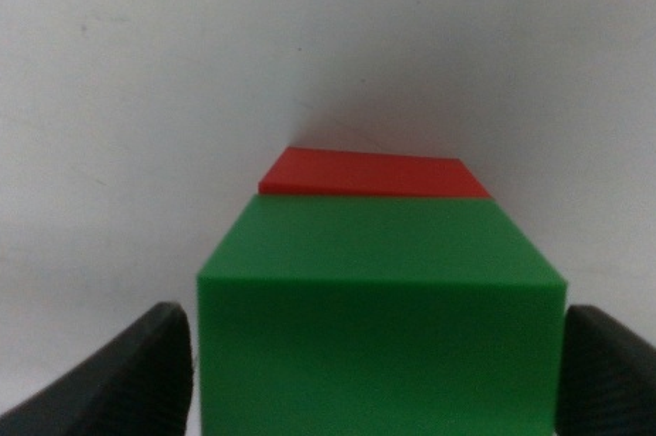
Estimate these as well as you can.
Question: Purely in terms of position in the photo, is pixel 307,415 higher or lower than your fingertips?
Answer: lower

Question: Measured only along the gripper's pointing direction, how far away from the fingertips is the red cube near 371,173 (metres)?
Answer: 0.054 metres

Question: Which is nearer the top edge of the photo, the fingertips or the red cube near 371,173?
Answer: the red cube near 371,173

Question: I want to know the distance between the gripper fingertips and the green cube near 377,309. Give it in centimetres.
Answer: 2.1 centimetres

